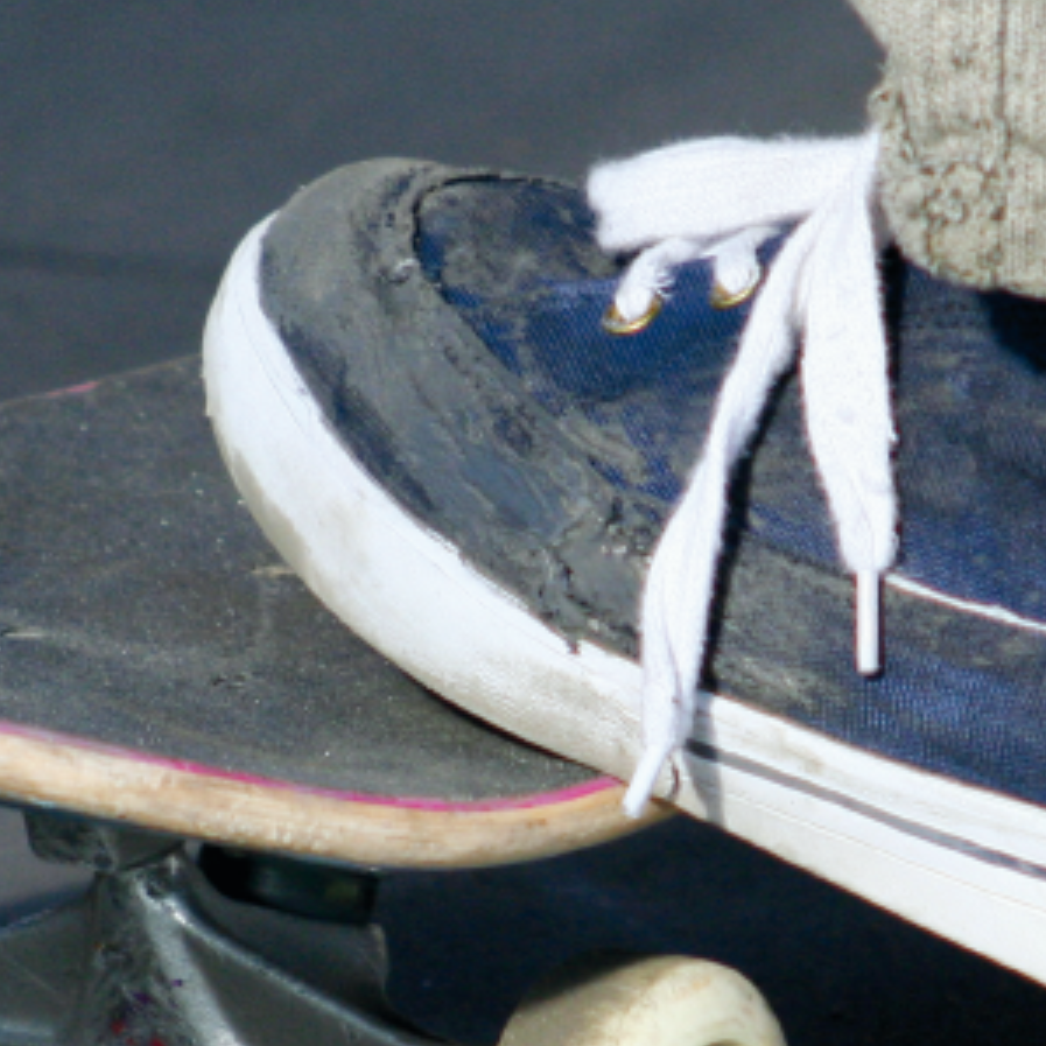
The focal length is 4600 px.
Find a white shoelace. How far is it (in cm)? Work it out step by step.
Position in the image: (778, 337)
Edges: (645, 806), (778, 141)
Size in the image = sqrt((778 - 645)^2 + (806 - 141)^2) = 678 px
Real size: about 10.0 cm
Depth = focal length * real size / size in the image = 4600 * 10.0 / 678 = 67.8 cm
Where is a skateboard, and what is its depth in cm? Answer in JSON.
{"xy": [110, 767], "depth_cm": 65.9}
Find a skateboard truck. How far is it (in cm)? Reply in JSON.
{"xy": [211, 1026], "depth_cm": 71.0}
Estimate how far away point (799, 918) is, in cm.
85.0
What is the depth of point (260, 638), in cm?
72.7
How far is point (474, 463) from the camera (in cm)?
68.5
